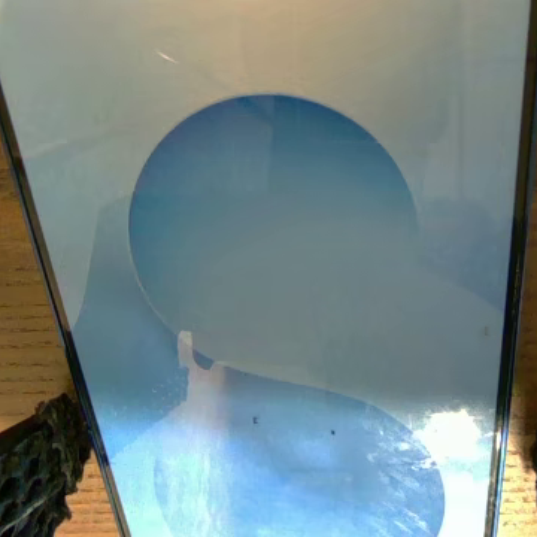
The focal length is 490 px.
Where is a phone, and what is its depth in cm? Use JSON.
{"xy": [270, 149], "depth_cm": 7.0}
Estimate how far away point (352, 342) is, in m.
0.081
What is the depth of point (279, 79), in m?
0.066
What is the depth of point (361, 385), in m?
0.084
